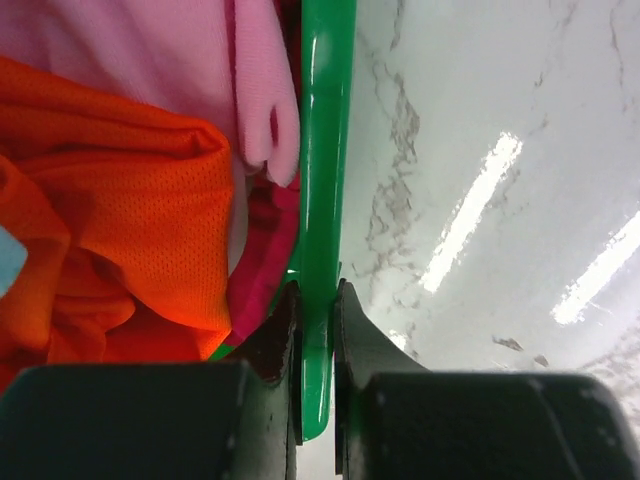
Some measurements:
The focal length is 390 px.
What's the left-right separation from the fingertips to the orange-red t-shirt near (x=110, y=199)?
left by 6.8 cm
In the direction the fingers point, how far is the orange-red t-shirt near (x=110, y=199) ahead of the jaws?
1.1 cm
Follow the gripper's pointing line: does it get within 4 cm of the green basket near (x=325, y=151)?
no
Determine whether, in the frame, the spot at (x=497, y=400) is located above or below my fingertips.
below
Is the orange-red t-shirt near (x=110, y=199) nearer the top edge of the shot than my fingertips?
yes
